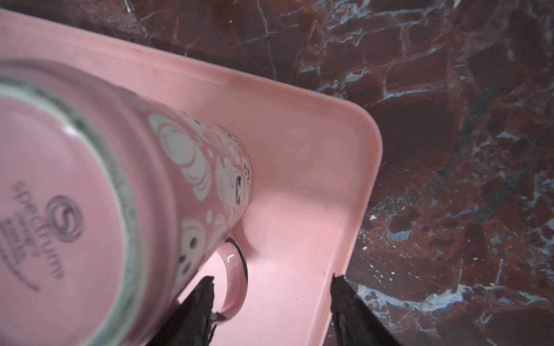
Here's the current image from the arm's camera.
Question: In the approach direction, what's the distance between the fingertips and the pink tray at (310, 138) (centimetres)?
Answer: 8.8 centimetres

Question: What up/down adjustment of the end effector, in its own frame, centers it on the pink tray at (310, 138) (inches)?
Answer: 1.7 inches up

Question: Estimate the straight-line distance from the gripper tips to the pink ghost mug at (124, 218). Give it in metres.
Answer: 0.073 metres

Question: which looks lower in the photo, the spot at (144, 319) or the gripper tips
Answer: the spot at (144, 319)

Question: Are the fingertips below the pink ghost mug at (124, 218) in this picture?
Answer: yes

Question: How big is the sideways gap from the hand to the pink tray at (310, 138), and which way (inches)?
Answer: 1.2 inches to the right

